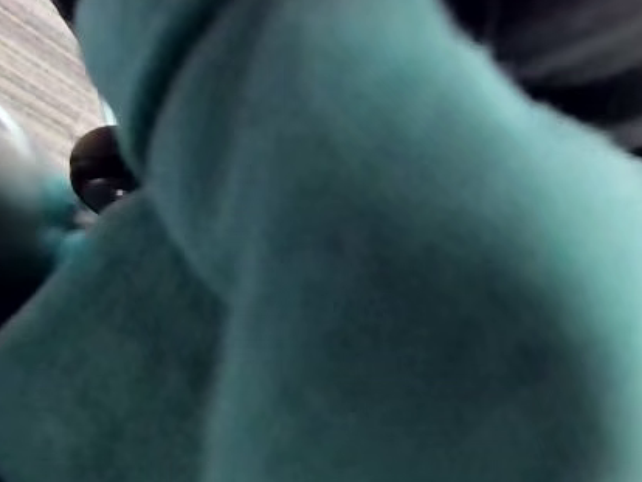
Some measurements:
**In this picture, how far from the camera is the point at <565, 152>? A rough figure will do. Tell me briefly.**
Around 5 centimeters.

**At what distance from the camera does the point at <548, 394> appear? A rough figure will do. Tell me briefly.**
Roughly 6 centimeters from the viewpoint.

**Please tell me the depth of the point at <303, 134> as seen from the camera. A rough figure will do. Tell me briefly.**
I'd estimate 7 centimeters.

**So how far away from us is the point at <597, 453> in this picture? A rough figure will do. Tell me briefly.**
The point at <597, 453> sits about 5 centimeters away.

